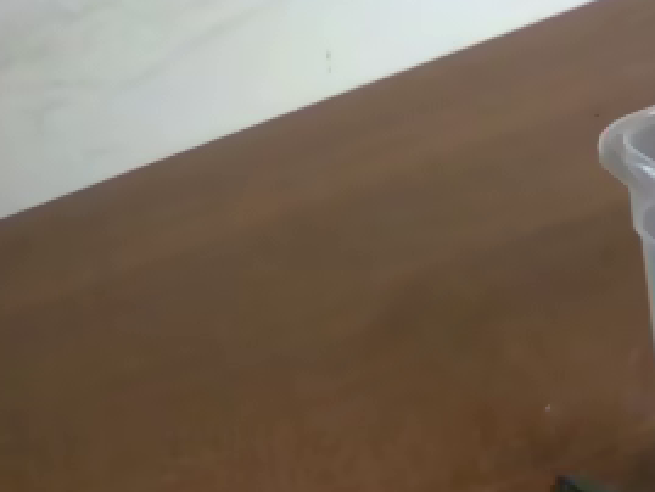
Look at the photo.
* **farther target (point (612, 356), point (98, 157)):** point (98, 157)
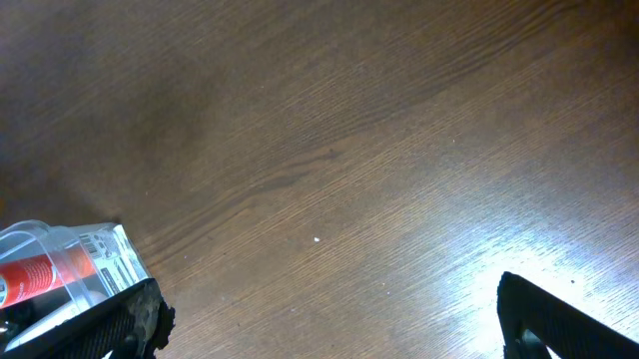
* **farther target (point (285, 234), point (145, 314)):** point (285, 234)
